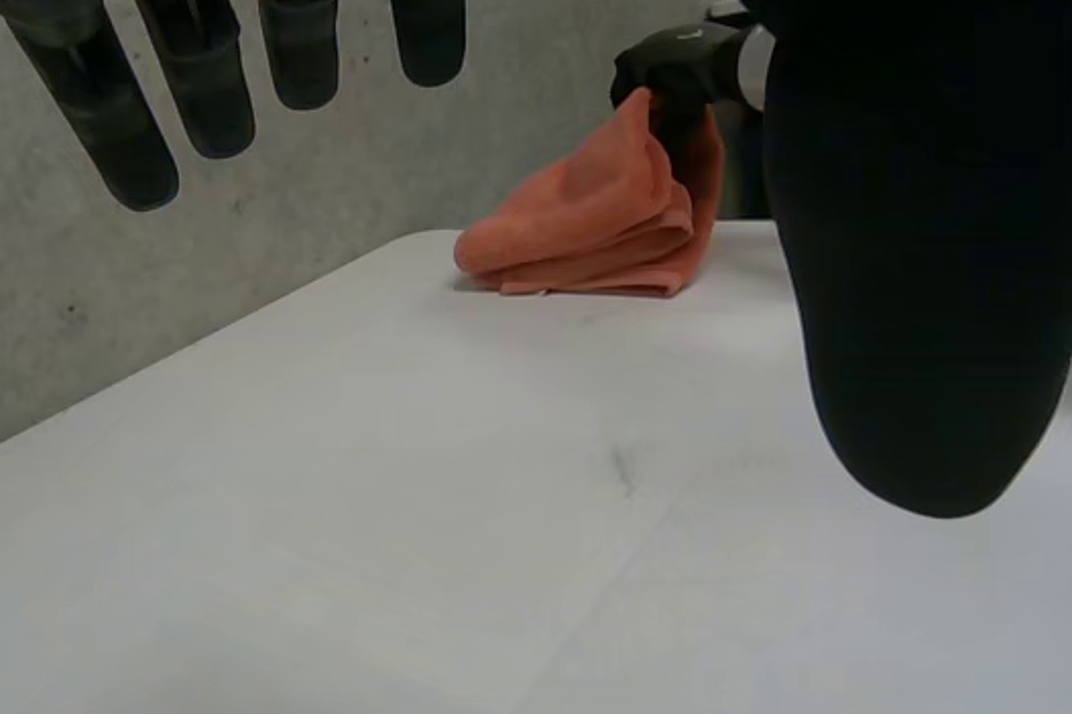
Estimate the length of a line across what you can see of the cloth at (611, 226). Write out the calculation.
Actual size ~ 19.0 cm
Opposite edges: (532, 294), (719, 137)
Apparent size = sqrt((719 - 532)**2 + (294 - 137)**2) = 244 px
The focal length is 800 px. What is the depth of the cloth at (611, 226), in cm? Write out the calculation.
Distance from the camera = focal length * actual size / apparent size = 800 * 19.0 / 244 = 62.3 cm
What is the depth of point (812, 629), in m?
0.295
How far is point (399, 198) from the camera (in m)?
0.989
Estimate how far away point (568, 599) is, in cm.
33.8
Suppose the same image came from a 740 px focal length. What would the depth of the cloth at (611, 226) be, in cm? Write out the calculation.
Distance from the camera = focal length * actual size / apparent size = 740 * 19.0 / 244 = 57.6 cm
